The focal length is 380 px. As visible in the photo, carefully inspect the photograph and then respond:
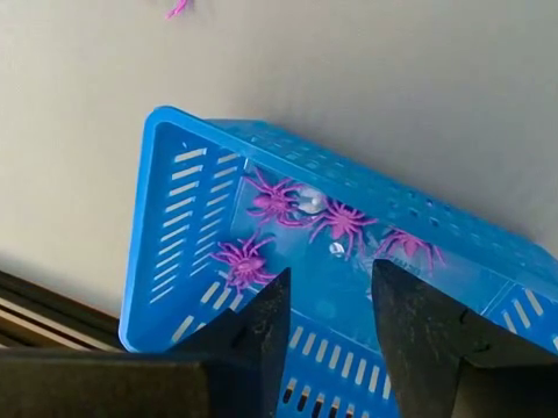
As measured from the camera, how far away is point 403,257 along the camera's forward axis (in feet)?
0.541

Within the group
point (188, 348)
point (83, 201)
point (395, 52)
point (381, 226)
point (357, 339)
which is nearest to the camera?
point (188, 348)

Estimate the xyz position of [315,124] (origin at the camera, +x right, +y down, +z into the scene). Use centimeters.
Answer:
(1.5, -3.5, 15.5)

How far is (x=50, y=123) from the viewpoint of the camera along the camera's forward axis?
8.05 inches

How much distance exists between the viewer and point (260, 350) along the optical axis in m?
0.059

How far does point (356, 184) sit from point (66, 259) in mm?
216

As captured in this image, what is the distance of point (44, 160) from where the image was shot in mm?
218

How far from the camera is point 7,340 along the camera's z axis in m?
0.306

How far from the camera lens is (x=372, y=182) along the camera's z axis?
0.131 meters

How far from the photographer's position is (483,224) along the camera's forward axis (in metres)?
0.139

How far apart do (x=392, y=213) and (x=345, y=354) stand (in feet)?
0.378

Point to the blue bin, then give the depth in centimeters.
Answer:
[191,209], 15.6 centimeters

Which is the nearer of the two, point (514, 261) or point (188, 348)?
point (188, 348)

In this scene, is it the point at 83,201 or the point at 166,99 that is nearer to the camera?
the point at 166,99

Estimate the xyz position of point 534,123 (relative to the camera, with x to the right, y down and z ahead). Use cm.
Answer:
(8.9, -3.0, 12.9)

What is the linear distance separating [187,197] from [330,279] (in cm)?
8.0

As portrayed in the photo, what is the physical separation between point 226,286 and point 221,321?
0.448 ft

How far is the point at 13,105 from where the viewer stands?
0.208 meters
